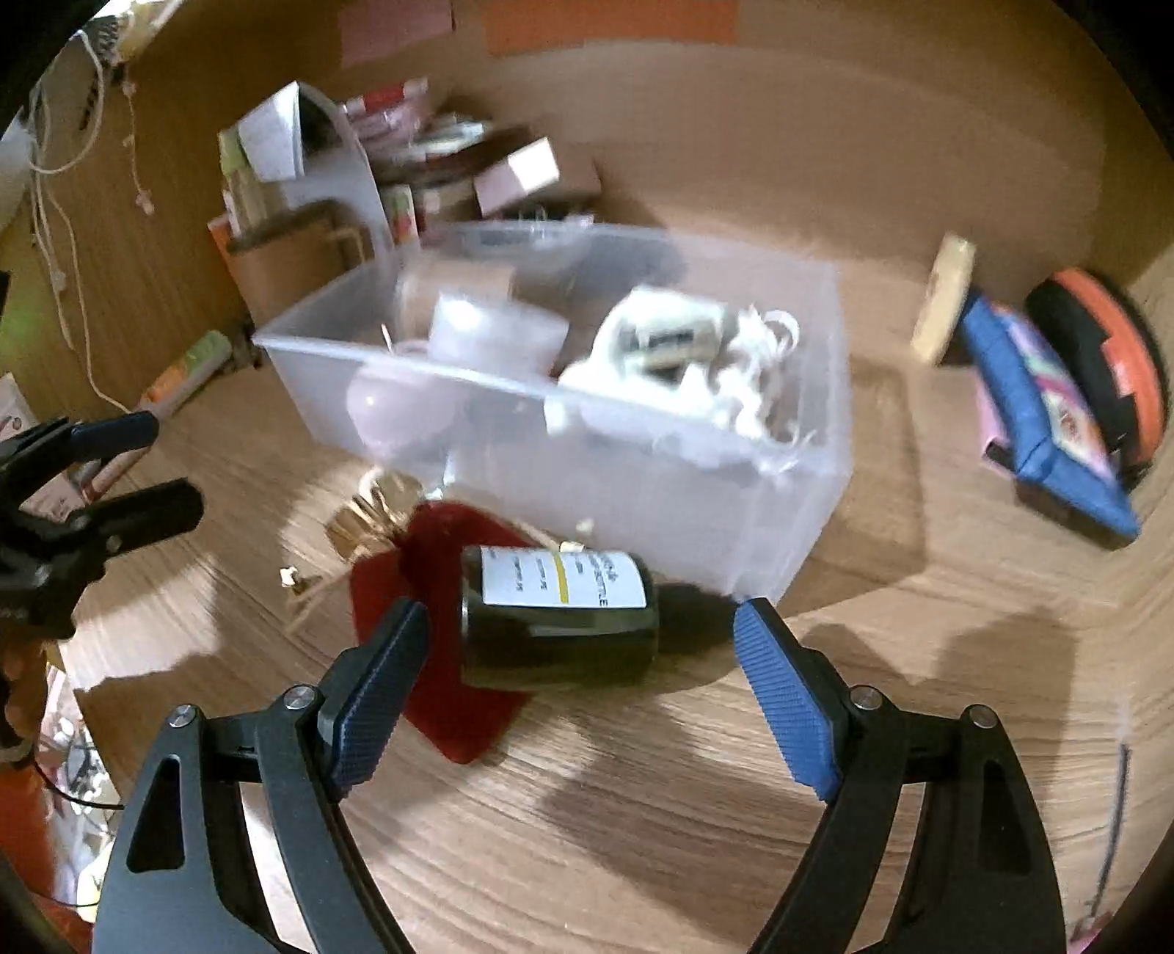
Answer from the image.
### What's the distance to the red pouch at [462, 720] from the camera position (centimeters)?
The depth is 12.0 cm.

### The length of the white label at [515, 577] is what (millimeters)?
around 42 mm

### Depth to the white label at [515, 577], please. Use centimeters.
Its depth is about 11.2 cm.

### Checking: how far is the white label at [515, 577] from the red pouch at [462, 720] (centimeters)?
roughly 5.1 cm

